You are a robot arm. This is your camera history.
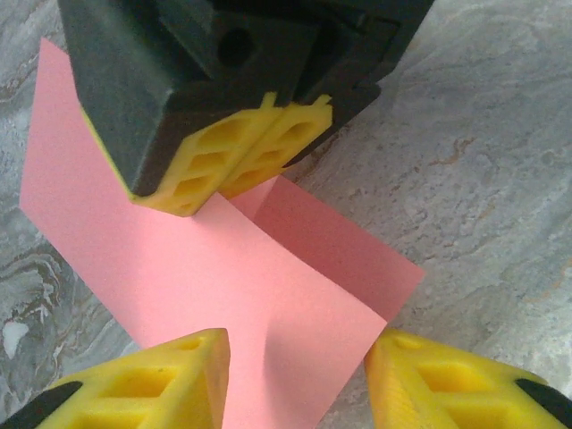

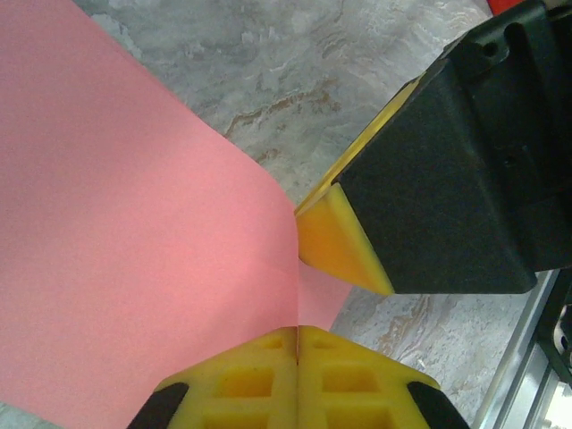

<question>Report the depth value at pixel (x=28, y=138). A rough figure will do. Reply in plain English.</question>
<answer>Close to 10 centimeters.</answer>
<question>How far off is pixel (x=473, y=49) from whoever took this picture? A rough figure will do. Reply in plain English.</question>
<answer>About 8 centimeters.</answer>
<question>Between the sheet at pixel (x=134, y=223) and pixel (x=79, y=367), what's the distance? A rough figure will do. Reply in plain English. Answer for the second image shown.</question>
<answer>Somewhere around 4 centimeters.</answer>
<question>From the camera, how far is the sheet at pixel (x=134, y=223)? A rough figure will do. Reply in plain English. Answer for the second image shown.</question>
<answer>It's 11 centimeters away.</answer>
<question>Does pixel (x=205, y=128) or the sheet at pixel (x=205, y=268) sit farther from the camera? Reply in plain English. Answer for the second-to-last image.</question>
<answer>The farther one is the sheet at pixel (x=205, y=268).</answer>
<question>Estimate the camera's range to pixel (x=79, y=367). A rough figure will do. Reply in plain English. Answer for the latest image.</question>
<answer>It's 10 centimeters away.</answer>
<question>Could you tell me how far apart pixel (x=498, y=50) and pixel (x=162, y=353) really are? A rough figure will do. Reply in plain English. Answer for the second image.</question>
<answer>Around 12 centimeters, point to point.</answer>
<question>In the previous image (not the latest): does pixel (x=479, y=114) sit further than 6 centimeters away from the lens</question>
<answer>yes</answer>
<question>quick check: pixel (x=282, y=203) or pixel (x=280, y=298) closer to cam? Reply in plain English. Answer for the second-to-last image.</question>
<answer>Pixel (x=280, y=298) is nearer the lens.</answer>
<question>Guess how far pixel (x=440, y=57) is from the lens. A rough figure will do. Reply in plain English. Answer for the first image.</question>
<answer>The camera is 12 centimeters from pixel (x=440, y=57).</answer>
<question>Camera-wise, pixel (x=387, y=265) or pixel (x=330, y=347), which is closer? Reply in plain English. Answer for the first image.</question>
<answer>The closer one is pixel (x=330, y=347).</answer>
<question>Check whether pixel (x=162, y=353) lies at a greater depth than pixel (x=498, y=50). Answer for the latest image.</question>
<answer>yes</answer>
